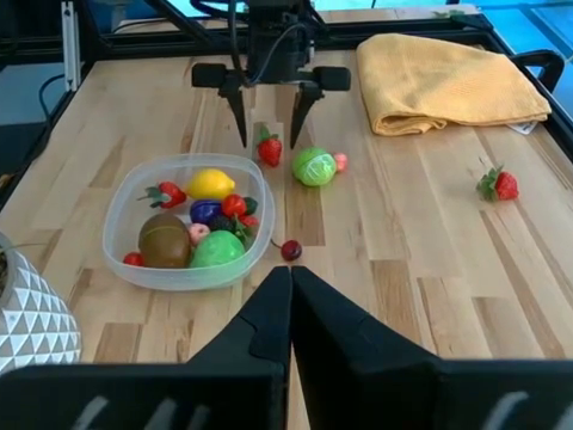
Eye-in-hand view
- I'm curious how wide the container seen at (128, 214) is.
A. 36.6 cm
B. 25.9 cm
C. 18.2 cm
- C
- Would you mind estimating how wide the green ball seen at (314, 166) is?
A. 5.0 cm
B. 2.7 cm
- A
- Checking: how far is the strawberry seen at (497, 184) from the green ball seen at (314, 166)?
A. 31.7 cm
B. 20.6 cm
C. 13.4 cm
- B
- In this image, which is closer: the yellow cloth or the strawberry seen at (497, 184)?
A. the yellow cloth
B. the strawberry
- B
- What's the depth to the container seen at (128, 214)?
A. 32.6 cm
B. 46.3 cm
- B
